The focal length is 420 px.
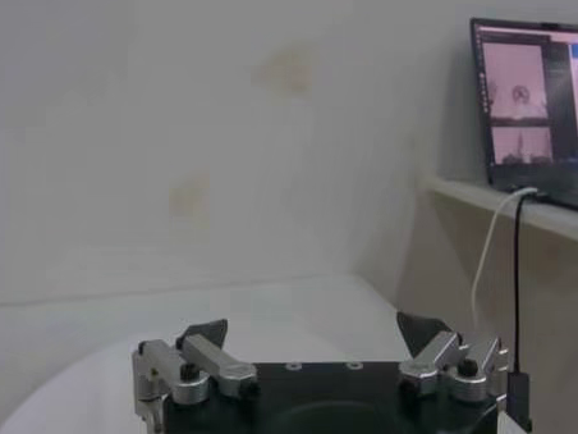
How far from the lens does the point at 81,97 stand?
56.1 cm

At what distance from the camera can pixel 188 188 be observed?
0.624m

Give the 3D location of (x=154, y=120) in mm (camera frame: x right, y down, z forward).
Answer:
(-188, -133, 591)

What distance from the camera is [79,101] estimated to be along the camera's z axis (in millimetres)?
561

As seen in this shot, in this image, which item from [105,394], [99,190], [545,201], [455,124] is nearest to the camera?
[105,394]

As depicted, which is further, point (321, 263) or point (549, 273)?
point (549, 273)

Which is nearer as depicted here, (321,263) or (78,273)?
(78,273)

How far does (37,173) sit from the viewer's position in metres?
0.565

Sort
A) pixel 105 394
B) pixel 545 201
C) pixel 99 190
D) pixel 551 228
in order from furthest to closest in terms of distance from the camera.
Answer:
pixel 99 190
pixel 545 201
pixel 551 228
pixel 105 394

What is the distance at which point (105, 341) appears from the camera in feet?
1.640

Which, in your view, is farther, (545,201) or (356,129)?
(356,129)

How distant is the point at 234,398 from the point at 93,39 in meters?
0.553

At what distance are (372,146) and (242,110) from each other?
220 mm

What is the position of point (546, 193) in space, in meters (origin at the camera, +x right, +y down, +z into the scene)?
(0.330, -0.029, 0.533)

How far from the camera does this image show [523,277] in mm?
766

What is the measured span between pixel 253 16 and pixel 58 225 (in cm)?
40.1

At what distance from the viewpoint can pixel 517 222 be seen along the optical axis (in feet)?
1.664

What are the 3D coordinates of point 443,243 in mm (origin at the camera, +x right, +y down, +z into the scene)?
(281, 49, 764)

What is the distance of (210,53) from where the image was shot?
0.593 meters

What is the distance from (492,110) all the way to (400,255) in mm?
279

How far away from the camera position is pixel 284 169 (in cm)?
65.7

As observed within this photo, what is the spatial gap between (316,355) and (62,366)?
27.7 centimetres

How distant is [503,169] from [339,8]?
350 millimetres
